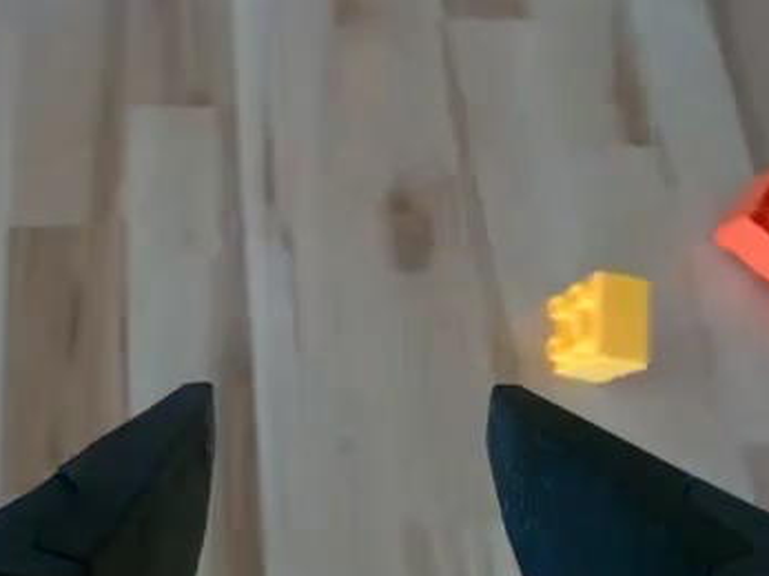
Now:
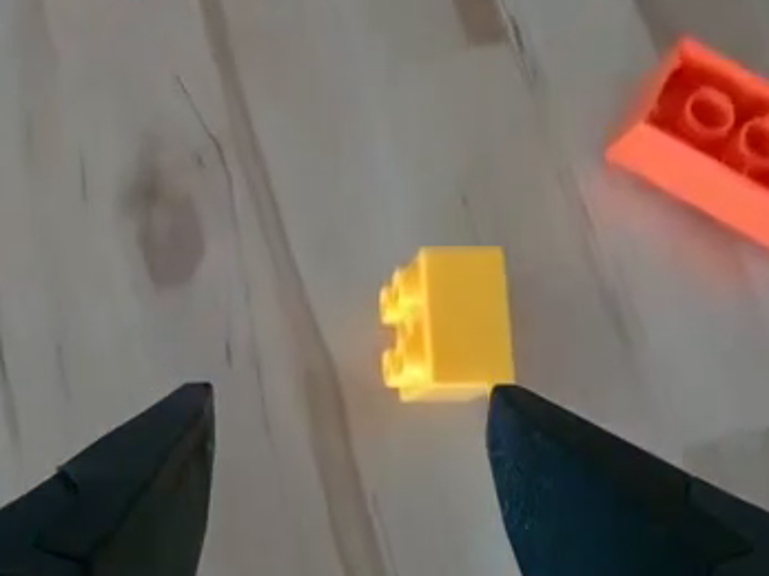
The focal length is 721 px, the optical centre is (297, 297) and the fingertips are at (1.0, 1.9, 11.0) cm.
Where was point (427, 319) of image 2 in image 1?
[598, 316]
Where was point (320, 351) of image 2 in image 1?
[505, 330]
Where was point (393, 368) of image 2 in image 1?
[561, 347]
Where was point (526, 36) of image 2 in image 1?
[666, 145]
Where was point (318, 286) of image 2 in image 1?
[508, 288]
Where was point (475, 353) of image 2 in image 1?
[628, 342]
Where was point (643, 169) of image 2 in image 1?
[738, 250]
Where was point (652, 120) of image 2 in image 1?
[751, 216]
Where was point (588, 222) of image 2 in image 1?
[695, 280]
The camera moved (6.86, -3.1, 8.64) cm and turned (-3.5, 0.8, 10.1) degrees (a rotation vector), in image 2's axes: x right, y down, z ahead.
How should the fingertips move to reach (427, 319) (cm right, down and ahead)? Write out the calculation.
Match in image 1: (598, 316)
Lens distortion: small
Without the rotation = (598, 316) rotated by (3.5, -0.8, -10.1) degrees = (582, 220)
Parallax in x = 582 - 427 = 155 px
Pixels from centre = 582 - 297 = 285 px
Depth = (focal length × move right - pixels from centre × move ahead) / parallax = (721 × 6.86 - 285 × 8.64) / 155 = (4946.06 - 2462.4) / 155 = 2483.66 / 155 = 16.0 cm
Right of the camera = (x - centre x) × depth / focal length = (427 - 297) × 16.0 / 721 = 2.9 cm
Down from the camera = (y - centre y) × depth / focal length = (319 - 297) × 16.0 / 721 = 0.5 cm
Offset = (right, down, depth) - fingertips = (2.9, 0.5, 16.0) - (1.0, 1.9, 11.0) = (1.9, -1.4, 5.0) cm
If I closed now, would that point be between the fingertips? no
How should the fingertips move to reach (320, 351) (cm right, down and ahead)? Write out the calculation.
Match in image 1: (505, 330)
Lens distortion: small
Without the rotation = (505, 330) rotated by (3.5, -0.8, -10.1) degrees = (493, 250)
Parallax in x = 493 - 320 = 173 px
Pixels from centre = 493 - 297 = 196 px
Depth = (focal length × move right - pixels from centre × move ahead) / parallax = (721 × 6.86 - 196 × 8.64) / 173 = (4946.06 - 1693.44) / 173 = 3252.62 / 173 = 18.8 cm
Right of the camera = (x - centre x) × depth / focal length = (320 - 297) × 18.8 / 721 = 0.6 cm
Down from the camera = (y - centre y) × depth / focal length = (351 - 297) × 18.8 / 721 = 1.4 cm
Offset = (right, down, depth) - fingertips = (0.6, 1.4, 18.8) - (1.0, 1.9, 11.0) = (-0.4, -0.5, 7.8) cm
If I closed now, would that point be between the fingertips? no
